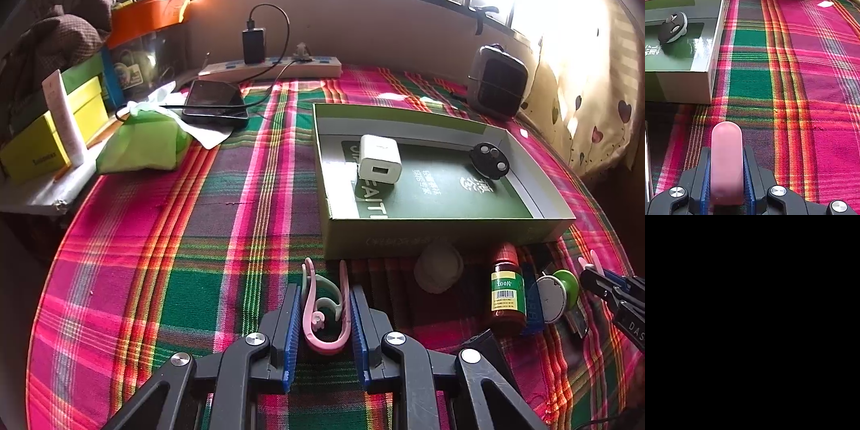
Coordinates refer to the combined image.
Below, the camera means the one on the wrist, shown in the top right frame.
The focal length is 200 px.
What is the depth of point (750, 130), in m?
0.143
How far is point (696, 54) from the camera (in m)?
0.199
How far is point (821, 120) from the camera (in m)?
0.146
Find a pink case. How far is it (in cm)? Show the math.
Pixel: (726, 161)
Opposite edges: (710, 163), (743, 163)
Span in pixels = 743 - 710 = 33 px
Physical span ≈ 1.7 cm
Distance from the camera = focal length × physical span / span in pixels = 200 × 1.7 / 33 = 10.3 cm
